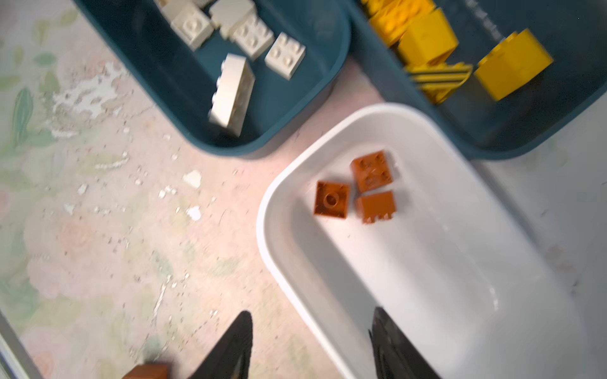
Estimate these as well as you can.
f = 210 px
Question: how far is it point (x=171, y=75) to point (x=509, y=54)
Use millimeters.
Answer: 343 millimeters

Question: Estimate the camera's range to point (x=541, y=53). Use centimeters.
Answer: 19.9 centimeters

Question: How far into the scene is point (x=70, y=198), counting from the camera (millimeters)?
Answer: 239 millimeters

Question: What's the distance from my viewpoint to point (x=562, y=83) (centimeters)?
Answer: 20.4 centimeters

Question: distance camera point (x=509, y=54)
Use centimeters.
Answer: 20.1 centimeters

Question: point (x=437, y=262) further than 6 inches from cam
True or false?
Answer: true

